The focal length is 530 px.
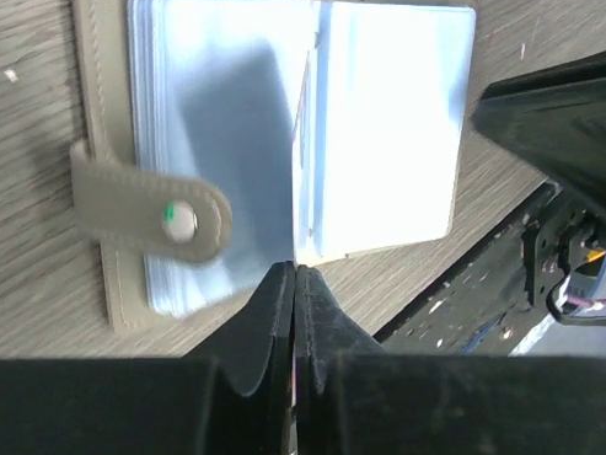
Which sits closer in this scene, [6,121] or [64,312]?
[6,121]

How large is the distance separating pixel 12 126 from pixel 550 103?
6.69 inches

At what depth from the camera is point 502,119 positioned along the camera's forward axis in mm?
196

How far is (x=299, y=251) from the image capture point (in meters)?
0.200

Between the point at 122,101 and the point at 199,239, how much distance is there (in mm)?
52

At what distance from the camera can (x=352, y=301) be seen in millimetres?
250

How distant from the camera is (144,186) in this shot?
4.77 inches

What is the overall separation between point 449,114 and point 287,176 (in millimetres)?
86

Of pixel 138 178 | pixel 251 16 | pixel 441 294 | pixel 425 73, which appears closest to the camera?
pixel 138 178

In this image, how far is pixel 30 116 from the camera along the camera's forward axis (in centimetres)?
13.5

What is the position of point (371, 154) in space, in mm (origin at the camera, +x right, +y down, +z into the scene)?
(27, -29, 206)

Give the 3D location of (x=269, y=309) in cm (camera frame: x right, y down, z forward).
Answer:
(-0.7, 1.6, 10.8)

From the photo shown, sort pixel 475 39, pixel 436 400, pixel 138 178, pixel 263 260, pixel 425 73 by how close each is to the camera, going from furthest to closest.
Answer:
pixel 475 39
pixel 425 73
pixel 263 260
pixel 138 178
pixel 436 400

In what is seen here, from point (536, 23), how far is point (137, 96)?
0.771 feet

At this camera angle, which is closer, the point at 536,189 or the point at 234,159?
the point at 234,159

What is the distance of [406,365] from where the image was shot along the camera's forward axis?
3.5 cm

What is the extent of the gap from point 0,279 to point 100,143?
4.5 centimetres

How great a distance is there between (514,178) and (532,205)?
37mm

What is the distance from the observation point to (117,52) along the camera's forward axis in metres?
0.140

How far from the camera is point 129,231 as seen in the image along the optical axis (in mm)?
128

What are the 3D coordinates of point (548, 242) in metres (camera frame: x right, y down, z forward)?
(0.167, 0.010, 0.360)

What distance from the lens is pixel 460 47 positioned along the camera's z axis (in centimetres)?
22.1
